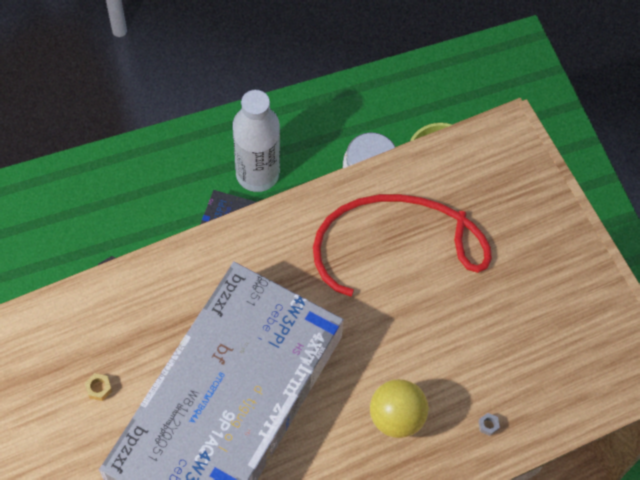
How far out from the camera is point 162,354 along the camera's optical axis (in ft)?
3.02

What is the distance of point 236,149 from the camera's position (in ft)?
4.87

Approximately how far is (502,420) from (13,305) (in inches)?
14.05

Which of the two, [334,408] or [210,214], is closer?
[334,408]

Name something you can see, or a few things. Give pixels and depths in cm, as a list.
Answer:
- ball [399,408]: 86.8 cm

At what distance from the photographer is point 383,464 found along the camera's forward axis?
0.89m

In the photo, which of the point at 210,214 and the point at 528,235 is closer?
the point at 528,235

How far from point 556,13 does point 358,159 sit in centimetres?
131.6

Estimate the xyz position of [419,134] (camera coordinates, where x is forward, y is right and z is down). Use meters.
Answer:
(1.470, 0.112, -0.119)

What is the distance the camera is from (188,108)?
248.3 centimetres

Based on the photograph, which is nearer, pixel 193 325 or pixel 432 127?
pixel 193 325

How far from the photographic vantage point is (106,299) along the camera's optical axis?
93.7cm

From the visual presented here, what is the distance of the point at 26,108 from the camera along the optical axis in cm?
247.3

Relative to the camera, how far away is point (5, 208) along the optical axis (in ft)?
5.02

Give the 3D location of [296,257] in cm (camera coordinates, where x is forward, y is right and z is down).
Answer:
(95.6, -1.7, 1.3)

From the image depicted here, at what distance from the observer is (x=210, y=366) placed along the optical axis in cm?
87.9

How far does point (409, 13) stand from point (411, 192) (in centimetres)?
166.5

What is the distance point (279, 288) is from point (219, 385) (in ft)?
0.27
